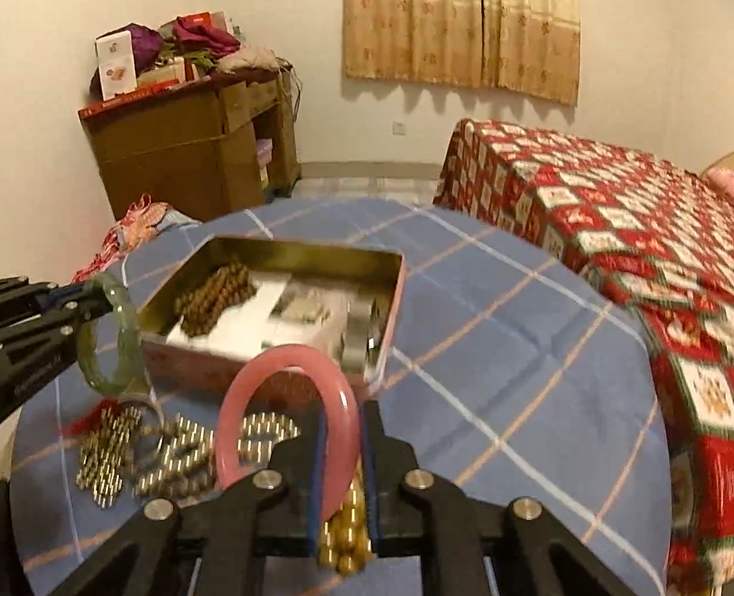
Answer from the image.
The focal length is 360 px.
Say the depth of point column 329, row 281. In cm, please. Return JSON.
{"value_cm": 35.1}

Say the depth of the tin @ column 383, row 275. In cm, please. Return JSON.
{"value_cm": 33.4}

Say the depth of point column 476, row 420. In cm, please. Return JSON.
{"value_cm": 22.8}

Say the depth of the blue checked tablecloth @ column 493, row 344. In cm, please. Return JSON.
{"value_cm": 28.5}

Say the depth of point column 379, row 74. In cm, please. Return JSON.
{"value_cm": 185.0}

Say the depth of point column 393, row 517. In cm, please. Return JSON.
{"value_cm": 6.7}

